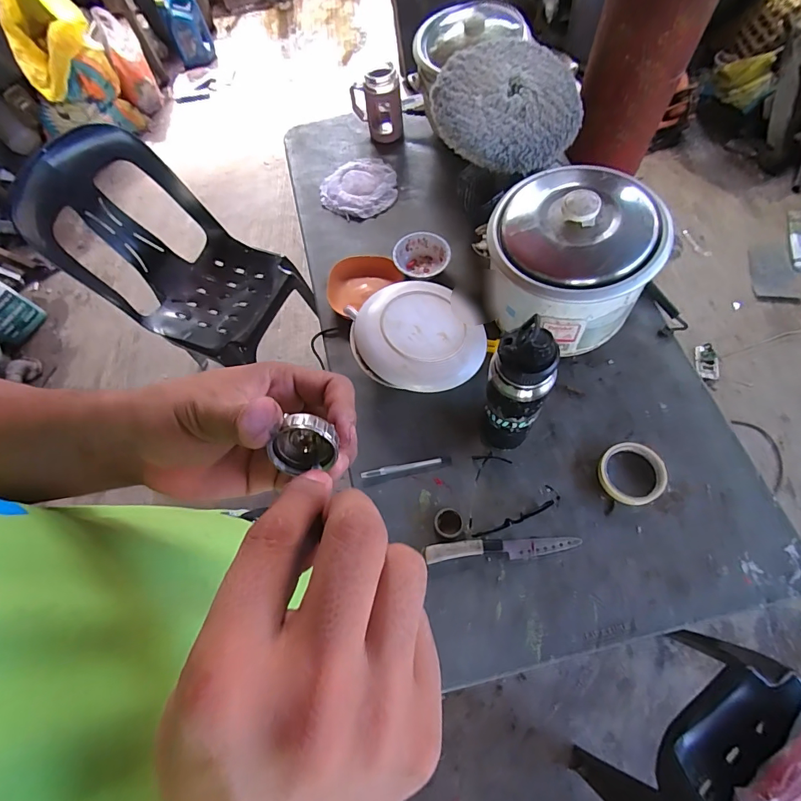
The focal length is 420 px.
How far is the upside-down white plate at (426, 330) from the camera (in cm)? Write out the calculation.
Edge pixels: (349, 337), (486, 337)
Real size across the view ~ 23.0 cm
Apparent size = 486 - 349 = 137 px
Distance from the camera = focal length * real size / apparent size = 420 * 23.0 / 137 = 70.5 cm
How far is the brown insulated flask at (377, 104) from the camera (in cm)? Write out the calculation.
Edge pixels: (374, 68), (386, 145)
Real size across the view ~ 17.5 cm
Apparent size = sqrt((386 - 374)**2 + (145 - 68)**2) = 78 px
Distance from the camera = focal length * real size / apparent size = 420 * 17.5 / 78 = 94.2 cm
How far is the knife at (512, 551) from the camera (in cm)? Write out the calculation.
Edge pixels: (423, 554), (581, 544)
Real size across the view ~ 23.3 cm
Apparent size = sqrt((581 - 423)**2 + (554 - 544)**2) = 158 px
Distance from the camera = focal length * real size / apparent size = 420 * 23.3 / 158 = 61.9 cm
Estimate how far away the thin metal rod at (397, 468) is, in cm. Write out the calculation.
Edge pixels: (360, 476), (445, 462)
Real size across the view ~ 13.8 cm
Apparent size = sqrt((445 - 360)**2 + (476 - 462)**2) = 86 px
Distance from the camera = focal length * real size / apparent size = 420 * 13.8 / 86 = 67.4 cm
